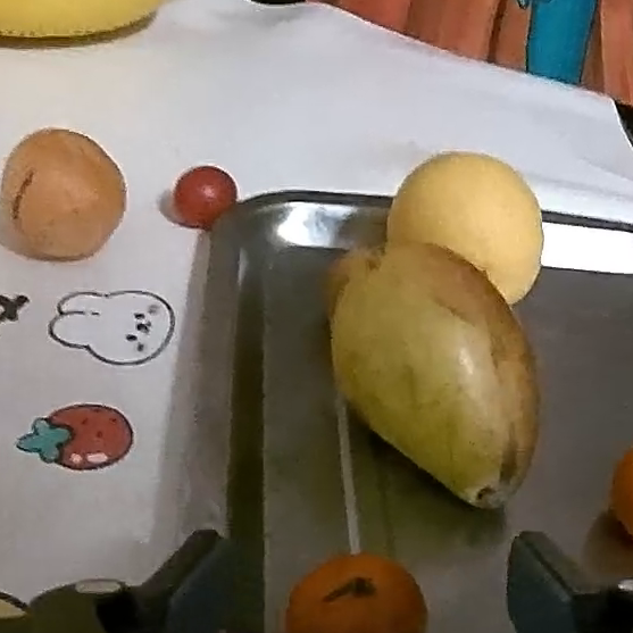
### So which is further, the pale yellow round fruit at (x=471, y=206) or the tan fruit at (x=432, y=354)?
the pale yellow round fruit

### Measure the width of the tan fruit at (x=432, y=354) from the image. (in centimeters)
approx. 6.5cm

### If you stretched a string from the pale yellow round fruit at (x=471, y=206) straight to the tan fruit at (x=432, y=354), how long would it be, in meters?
approx. 0.075m

